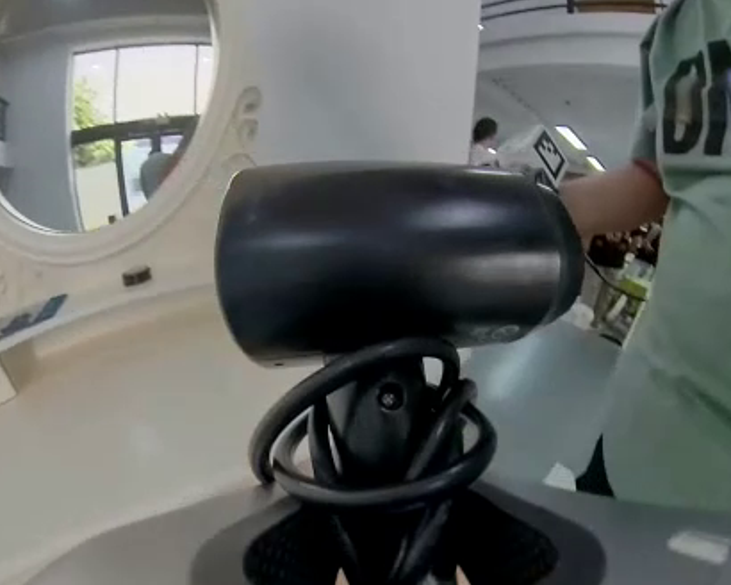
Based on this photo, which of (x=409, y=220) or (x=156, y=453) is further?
(x=156, y=453)

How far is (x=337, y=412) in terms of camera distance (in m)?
0.083

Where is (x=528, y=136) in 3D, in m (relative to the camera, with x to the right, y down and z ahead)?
(0.178, -0.184, 0.260)

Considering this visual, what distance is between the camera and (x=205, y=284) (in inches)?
16.83

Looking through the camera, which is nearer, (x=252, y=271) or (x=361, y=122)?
(x=252, y=271)

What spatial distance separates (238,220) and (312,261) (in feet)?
0.087

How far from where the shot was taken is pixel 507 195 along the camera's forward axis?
3.29 inches

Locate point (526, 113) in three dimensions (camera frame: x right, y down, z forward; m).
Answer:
(2.437, -2.926, 3.531)

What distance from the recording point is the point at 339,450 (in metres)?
0.082

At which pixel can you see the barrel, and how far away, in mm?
[394,261], 78 mm

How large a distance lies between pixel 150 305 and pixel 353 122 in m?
0.585

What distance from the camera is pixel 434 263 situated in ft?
0.259

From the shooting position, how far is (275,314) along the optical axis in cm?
7.9

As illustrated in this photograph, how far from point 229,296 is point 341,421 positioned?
0.174 feet

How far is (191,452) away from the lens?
0.729ft

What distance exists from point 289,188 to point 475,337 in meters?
0.078

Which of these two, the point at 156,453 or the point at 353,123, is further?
the point at 353,123

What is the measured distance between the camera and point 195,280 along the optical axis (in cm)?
41.9
